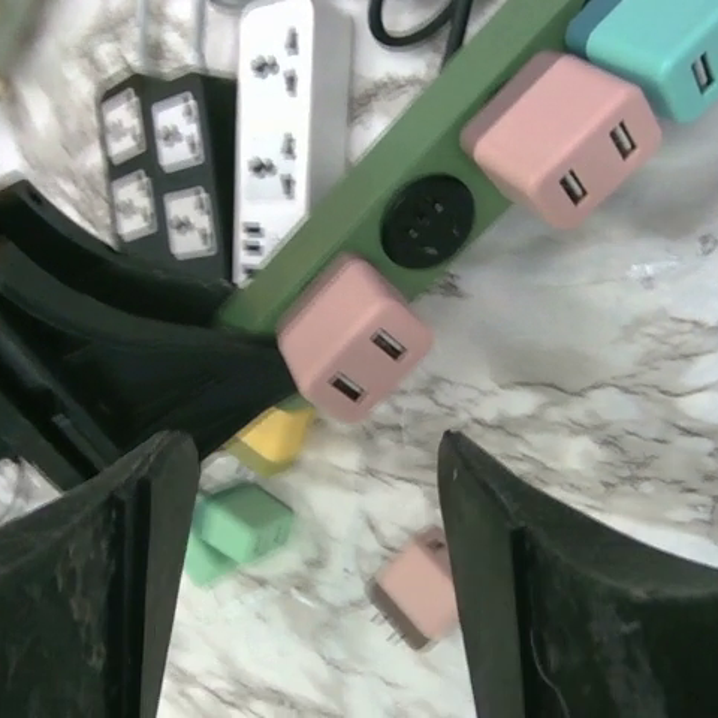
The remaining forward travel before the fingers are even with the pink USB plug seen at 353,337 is 4.6 cm.
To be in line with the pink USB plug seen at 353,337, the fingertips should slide 1.0 cm to the right.
